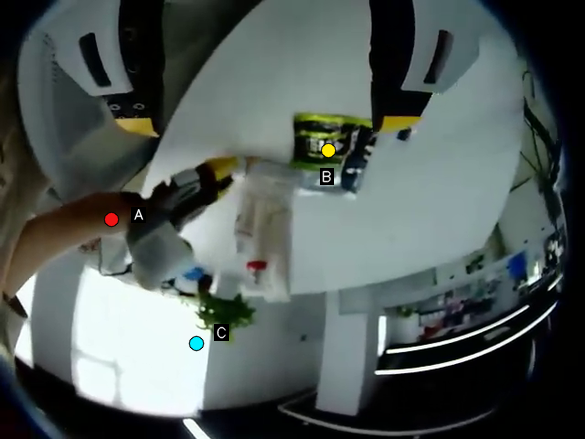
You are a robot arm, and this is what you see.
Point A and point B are 12 inches apart.
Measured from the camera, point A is 7 inches away.
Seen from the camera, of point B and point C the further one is point C.
